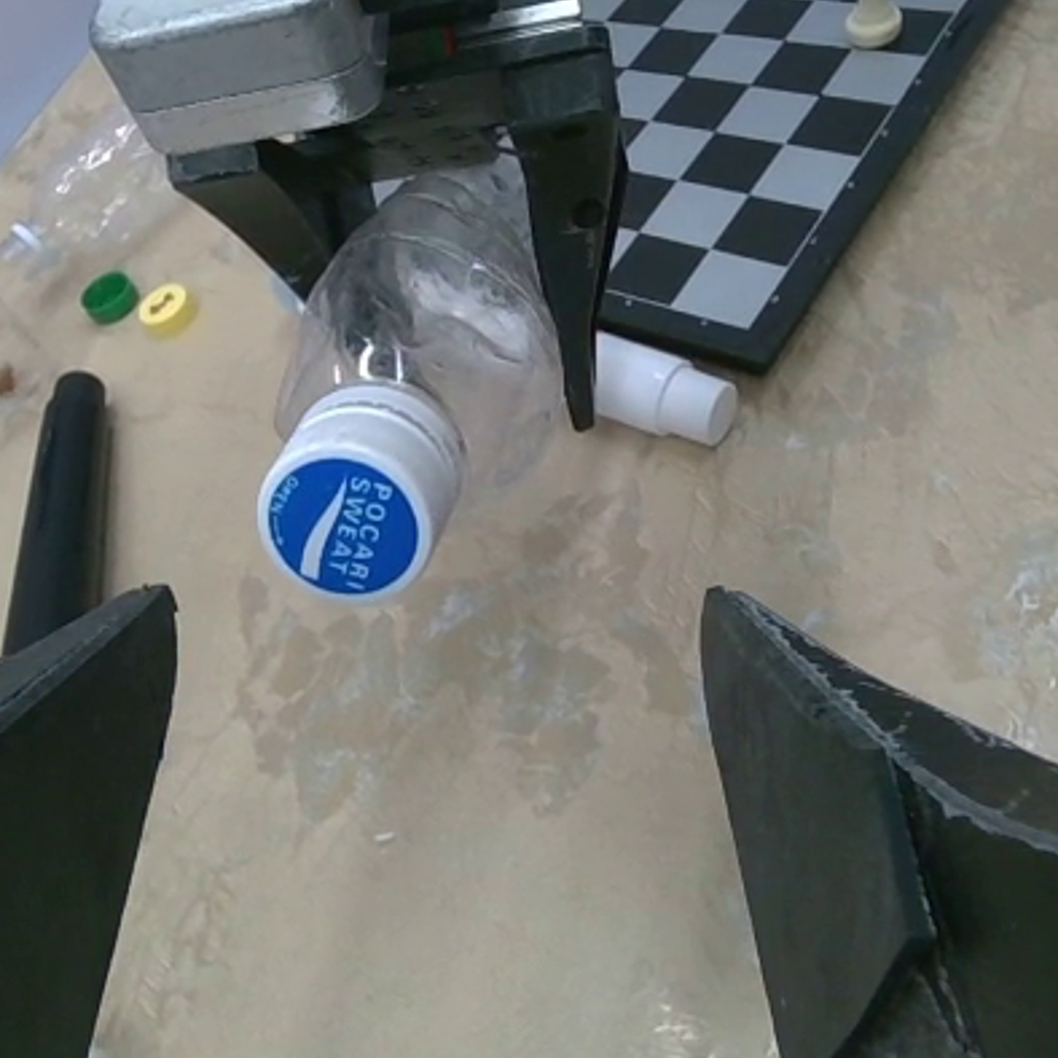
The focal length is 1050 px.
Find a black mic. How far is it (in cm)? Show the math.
Pixel: (52, 500)
Edges: (27, 510), (104, 522)
Apparent size = √((104 − 27)² + (522 − 510)²) = 78 px
Real size ≈ 3.3 cm
Distance from the camera = focal length × real size ÷ apparent size = 1050 × 3.3 ÷ 78 = 44.4 cm
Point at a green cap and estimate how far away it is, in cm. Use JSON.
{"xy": [111, 296], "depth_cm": 59.2}
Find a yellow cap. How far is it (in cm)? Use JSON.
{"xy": [167, 307], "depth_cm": 55.8}
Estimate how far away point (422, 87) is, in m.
0.212
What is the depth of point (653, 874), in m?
0.320
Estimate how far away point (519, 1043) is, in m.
0.302
